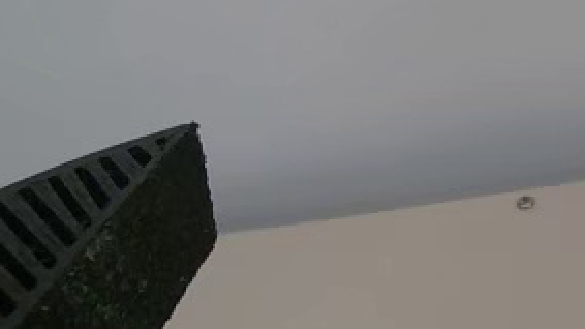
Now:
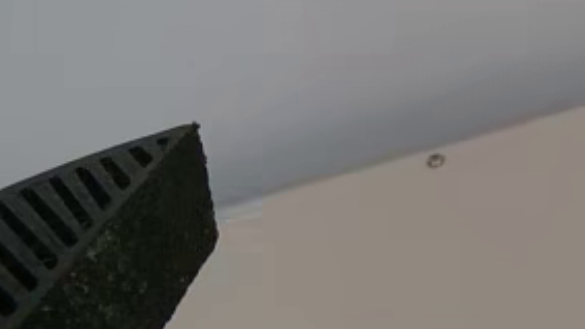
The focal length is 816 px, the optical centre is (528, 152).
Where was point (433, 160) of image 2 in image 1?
[523, 201]
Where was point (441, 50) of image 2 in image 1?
[542, 92]
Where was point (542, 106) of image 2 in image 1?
out of view
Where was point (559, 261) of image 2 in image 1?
out of view
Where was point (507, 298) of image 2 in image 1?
out of view
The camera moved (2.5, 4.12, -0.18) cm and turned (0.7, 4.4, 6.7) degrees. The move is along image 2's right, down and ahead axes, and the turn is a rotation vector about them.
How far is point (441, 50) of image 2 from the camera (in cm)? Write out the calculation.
Match in image 1: (542, 92)
Lens distortion: small
Corrected for the turn = (542, 92) rotated by (-0.7, -4.4, -6.7) degrees = (473, 104)
Parallax in y = 104 - 50 = 54 px
Pixels from centre = 104 - 152 = -48 px
Depth = (focal length · move down - pixels from centre · move ahead) / parallax = (816 · 4.12 - (-48) · (-0.18)) / 54 = (3361.92 - 8.64) / 54 = 3353.28 / 54 = 62.1 cm
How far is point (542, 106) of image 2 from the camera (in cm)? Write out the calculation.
Match in image 1: out of view, so can't triangulate
Depth ≈ 65.5 cm
